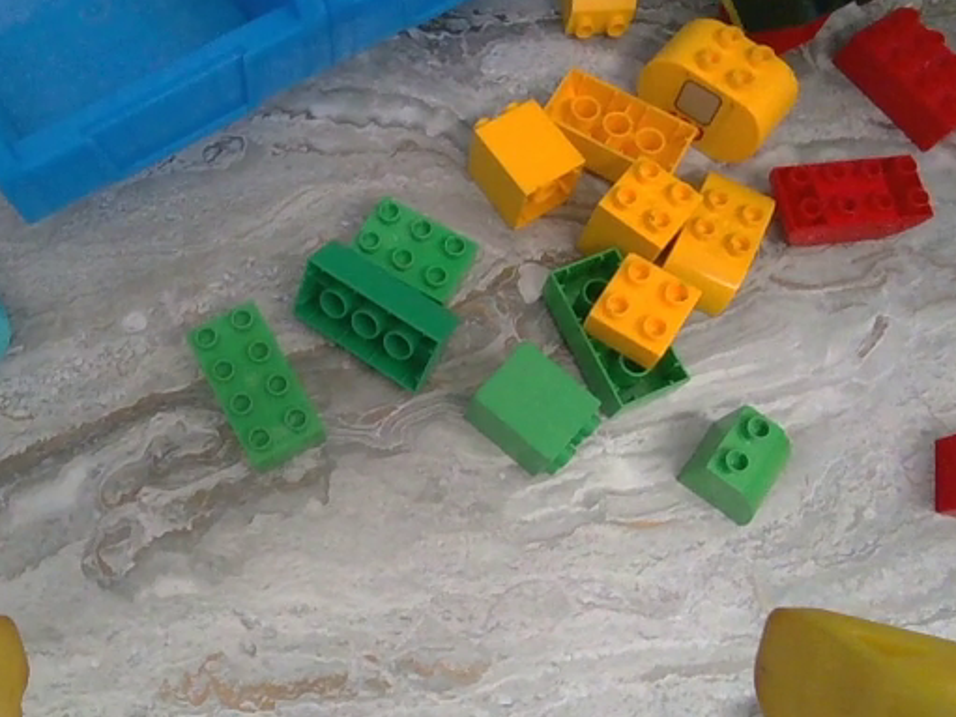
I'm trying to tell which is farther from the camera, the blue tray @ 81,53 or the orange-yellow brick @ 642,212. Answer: The blue tray lies farther out.
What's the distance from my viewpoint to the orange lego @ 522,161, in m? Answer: 0.31 m or so.
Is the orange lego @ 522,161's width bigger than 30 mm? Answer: yep
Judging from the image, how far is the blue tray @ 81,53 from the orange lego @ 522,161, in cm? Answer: ~23 cm
